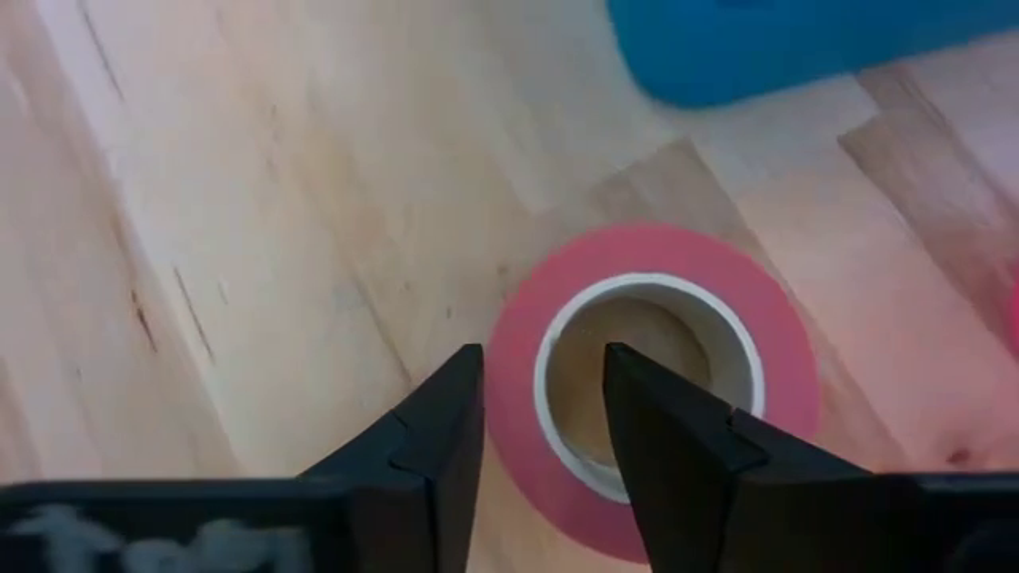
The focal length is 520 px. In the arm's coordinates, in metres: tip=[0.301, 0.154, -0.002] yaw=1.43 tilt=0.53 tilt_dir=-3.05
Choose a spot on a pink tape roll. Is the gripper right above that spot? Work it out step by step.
Pink tape roll: pixel (656, 263)
Going straight down, the gripper lands at: (558, 373)
Error right in the image ≈ 0.019 m
Error up in the image ≈ 0.021 m
Image right, in the arm's axes = (cos(yaw), sin(yaw)) = (cos(1.43), sin(1.43)) = (0.140, 0.990)
Image up, in the arm's axes = (-sin(yaw), cos(yaw)) = (-0.990, 0.140)
Move = error right · image right + error up · image up = 0.019 · (0.140, 0.990) + 0.021 · (-0.990, 0.140) = (-0.018, 0.022) m
New position = tip + move = (0.301, 0.154) + (-0.018, 0.022) = (0.283, 0.176) m
Distance to move = √((-0.018)² + 0.022²) = 0.028 m
Lined up (within 0.02 m)? 0.028 ≥ 0.02, so no
